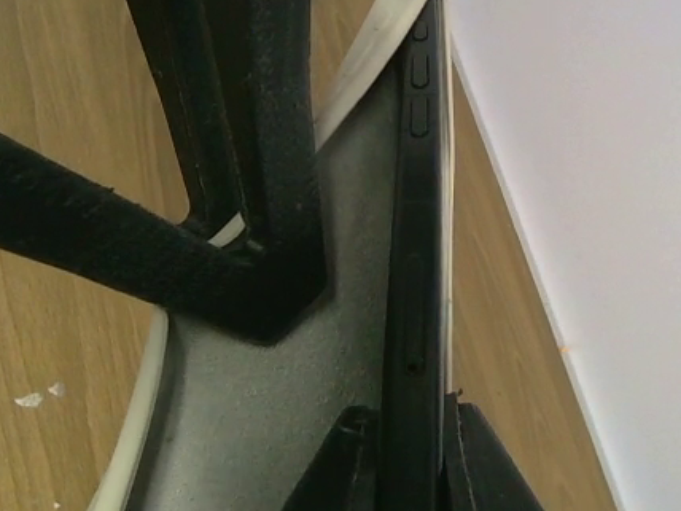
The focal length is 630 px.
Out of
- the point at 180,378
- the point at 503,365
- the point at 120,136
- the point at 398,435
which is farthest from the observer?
the point at 503,365

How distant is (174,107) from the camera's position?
0.315 ft

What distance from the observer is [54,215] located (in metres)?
0.065

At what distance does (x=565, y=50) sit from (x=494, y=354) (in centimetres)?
25.9

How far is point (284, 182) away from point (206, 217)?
0.021 meters

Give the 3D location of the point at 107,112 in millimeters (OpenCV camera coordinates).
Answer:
(-121, -75, 335)

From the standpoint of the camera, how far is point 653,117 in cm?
44.9

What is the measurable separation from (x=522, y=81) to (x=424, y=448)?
1.691 feet

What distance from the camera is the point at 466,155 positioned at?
1.681 feet

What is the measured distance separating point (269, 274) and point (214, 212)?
0.017 metres

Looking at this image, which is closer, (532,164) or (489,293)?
(489,293)

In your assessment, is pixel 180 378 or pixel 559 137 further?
pixel 559 137

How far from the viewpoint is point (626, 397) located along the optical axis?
0.497 metres

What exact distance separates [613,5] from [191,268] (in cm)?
48.7

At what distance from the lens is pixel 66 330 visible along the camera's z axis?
0.291 metres

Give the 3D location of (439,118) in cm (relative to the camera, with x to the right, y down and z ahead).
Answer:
(1.7, -2.3, 10.2)

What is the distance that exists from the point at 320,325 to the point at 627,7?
46.4 centimetres

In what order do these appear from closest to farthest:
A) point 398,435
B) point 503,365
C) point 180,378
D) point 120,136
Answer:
1. point 398,435
2. point 180,378
3. point 120,136
4. point 503,365

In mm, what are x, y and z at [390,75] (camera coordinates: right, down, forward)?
(9, -32, 111)

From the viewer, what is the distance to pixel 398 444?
7.5cm

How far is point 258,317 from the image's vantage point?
0.301 ft

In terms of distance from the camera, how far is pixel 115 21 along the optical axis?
35.5 centimetres

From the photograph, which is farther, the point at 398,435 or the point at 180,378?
the point at 180,378
